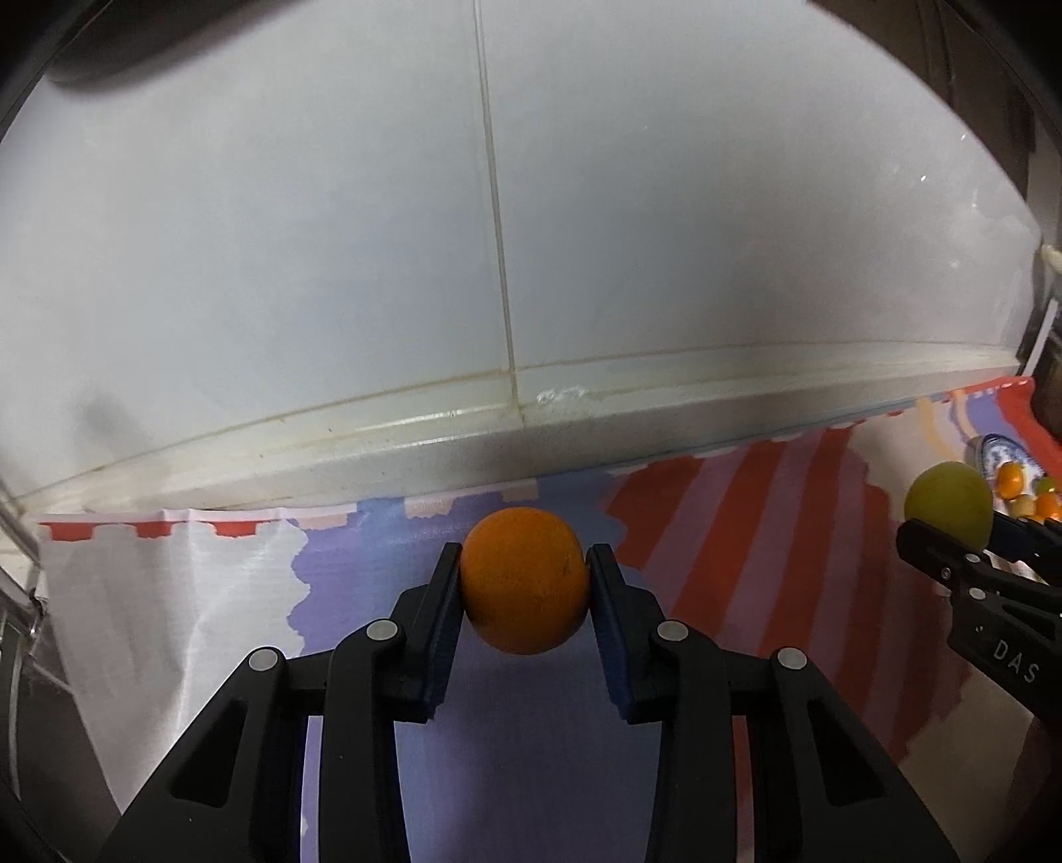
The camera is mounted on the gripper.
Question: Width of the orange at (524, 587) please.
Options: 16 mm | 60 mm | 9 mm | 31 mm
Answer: 31 mm

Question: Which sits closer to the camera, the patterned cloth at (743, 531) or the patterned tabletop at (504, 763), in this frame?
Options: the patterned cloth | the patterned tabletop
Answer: the patterned tabletop

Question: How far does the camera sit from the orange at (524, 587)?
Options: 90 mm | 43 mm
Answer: 90 mm

